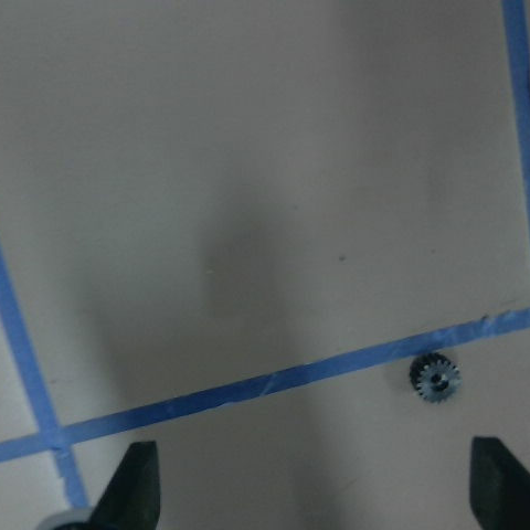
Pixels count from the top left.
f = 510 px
> how far do the fingers have to go forward to get to the small grey bearing gear near x=436, y=380
Answer in cm. No need to be exact. Number only.
8
> Which way should the end effector shift to line up with the small grey bearing gear near x=436, y=380, left or right?
right
